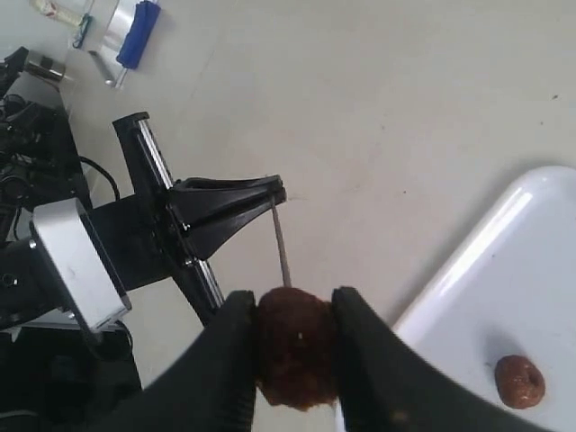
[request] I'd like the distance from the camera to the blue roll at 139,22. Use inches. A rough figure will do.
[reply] 41 in
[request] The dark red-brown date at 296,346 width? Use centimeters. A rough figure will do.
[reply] 2 cm
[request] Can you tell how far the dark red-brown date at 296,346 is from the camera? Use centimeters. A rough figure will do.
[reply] 10 cm
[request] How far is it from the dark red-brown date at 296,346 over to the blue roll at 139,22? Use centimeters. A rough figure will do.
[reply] 110 cm
